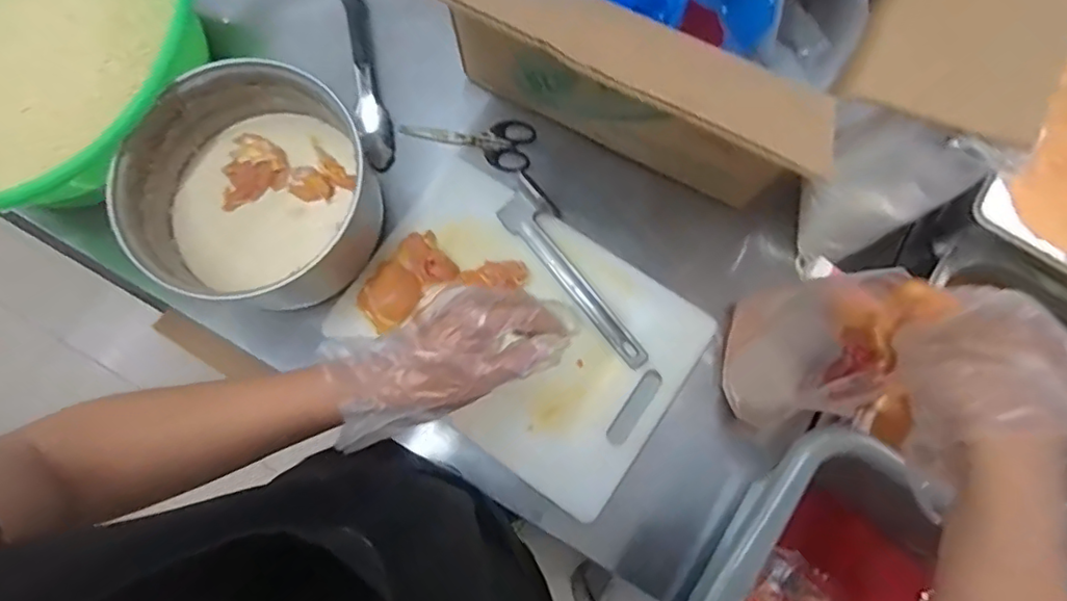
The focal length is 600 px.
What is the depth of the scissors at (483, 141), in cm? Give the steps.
Edge pixels: (398, 131), (530, 160)
Physical span across the view ≈ 15.4 cm
Apparent span = √((530 - 398)² + (160 - 131)²) = 135 px
Depth = focal length × physical span / apparent span = 600 × 15.4 / 135 = 68.4 cm
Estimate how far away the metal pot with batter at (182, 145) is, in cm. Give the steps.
Edge pixels: (105, 193), (382, 193)
Physical span across the view ≈ 27.8 cm
Apparent span = 382 - 105 = 277 px
Depth = focal length × physical span / apparent span = 600 × 27.8 / 277 = 60.2 cm
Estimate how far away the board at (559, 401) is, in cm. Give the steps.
Edge pixels: (386, 240), (655, 426)
Physical span across the view ≈ 34.4 cm
Apparent span = √((655 - 386)² + (426 - 240)²) = 327 px
Depth = focal length × physical span / apparent span = 600 × 34.4 / 327 = 63.1 cm
